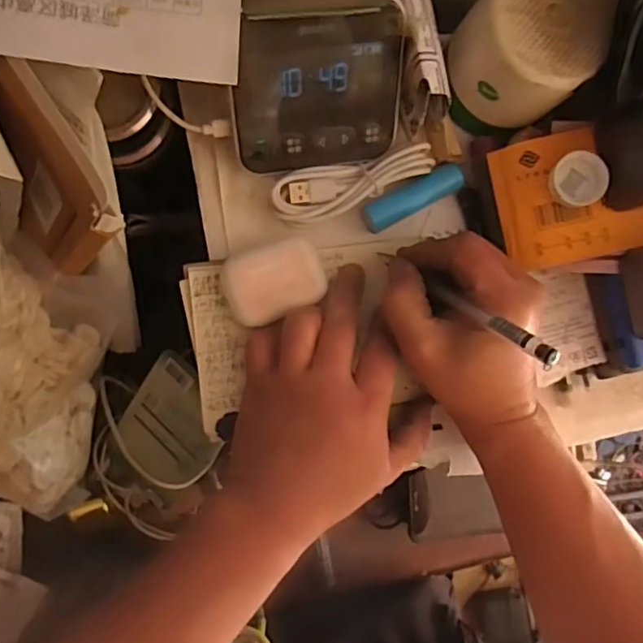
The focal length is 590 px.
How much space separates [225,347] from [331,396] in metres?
0.078

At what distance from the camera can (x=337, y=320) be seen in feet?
1.087

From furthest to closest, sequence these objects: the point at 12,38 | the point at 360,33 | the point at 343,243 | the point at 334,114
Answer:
the point at 343,243 > the point at 334,114 > the point at 360,33 > the point at 12,38

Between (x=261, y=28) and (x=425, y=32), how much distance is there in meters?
0.086

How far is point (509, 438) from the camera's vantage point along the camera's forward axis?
32.8 centimetres

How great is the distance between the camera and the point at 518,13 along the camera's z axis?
30.3cm

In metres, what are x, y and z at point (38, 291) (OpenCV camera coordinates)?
(-0.191, -0.020, 0.402)

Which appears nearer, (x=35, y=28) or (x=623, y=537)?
(x=35, y=28)

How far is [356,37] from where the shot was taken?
12.22 inches

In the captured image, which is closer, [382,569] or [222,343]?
[222,343]

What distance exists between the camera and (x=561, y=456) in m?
0.325

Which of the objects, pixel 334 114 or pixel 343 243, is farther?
pixel 343 243

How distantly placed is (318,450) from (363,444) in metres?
0.024

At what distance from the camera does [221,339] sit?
35.7 cm

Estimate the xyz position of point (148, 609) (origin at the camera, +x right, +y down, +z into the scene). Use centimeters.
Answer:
(-8.0, 13.3, 27.5)

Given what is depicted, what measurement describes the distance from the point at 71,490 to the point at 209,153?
0.976ft

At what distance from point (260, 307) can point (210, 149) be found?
10.3 centimetres

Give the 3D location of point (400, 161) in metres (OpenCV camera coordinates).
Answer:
(0.049, -0.098, 0.363)

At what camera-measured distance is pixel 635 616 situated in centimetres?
29.7

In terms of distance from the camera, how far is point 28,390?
0.432 meters

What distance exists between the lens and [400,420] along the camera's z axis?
355 millimetres

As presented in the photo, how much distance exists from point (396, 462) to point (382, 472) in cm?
1.3

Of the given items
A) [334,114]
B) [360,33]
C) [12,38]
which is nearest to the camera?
[12,38]
